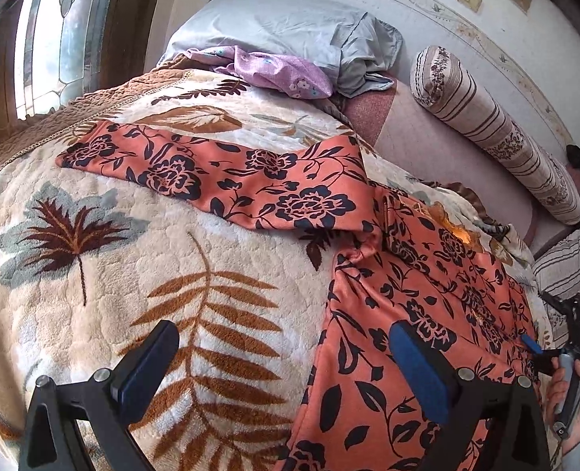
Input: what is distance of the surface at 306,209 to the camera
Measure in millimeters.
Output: 224 mm, roughly.
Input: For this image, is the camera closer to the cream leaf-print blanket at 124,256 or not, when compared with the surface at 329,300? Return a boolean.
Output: True
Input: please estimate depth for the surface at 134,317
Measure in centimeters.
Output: I'd say 12.8 cm.
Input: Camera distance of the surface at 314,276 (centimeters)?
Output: 21.5 cm or so.
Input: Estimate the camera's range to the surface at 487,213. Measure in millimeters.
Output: Approximately 537 mm.
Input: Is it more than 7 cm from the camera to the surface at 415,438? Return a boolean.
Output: True
